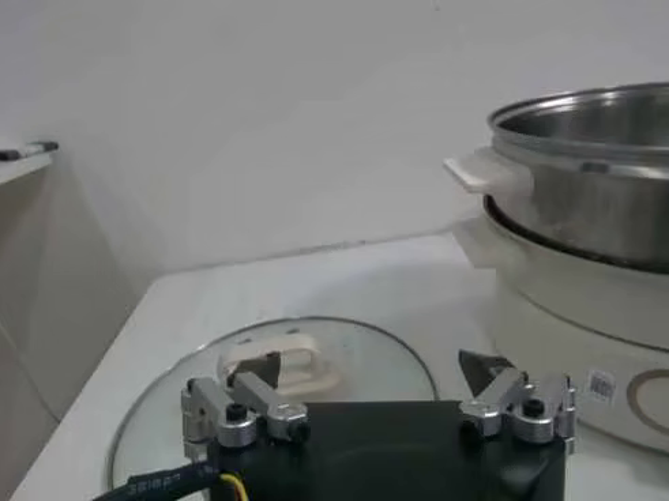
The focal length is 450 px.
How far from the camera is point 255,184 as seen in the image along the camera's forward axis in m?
0.673

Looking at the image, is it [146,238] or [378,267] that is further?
[146,238]

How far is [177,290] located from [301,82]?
1.130 feet

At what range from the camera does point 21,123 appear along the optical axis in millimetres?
615

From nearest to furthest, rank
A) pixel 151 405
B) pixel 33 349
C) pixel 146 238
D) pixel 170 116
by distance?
pixel 151 405 < pixel 170 116 < pixel 146 238 < pixel 33 349

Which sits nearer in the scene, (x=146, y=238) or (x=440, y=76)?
(x=440, y=76)

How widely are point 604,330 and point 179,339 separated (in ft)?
1.450

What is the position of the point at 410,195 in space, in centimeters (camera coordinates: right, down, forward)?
(12.0, -8.6, 69.8)

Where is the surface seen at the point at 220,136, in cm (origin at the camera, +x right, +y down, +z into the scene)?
(-16.3, -16.2, 64.2)

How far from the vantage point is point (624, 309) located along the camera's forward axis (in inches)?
10.88

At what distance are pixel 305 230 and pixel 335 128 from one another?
0.164 m

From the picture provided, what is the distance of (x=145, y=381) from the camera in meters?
0.469

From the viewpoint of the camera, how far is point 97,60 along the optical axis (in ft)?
1.940

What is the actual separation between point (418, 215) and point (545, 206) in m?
0.419

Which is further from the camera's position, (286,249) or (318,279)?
(286,249)

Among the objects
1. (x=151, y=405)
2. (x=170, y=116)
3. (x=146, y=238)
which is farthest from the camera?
(x=146, y=238)

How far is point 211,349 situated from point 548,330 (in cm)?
34.9

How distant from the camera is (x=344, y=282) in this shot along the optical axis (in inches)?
24.18

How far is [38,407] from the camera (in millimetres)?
800

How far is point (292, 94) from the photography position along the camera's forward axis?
24.62 inches

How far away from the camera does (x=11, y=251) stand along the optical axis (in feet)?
2.245

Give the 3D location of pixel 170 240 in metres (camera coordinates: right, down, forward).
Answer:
(-0.252, -0.016, 0.698)

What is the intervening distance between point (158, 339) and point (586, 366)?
454mm
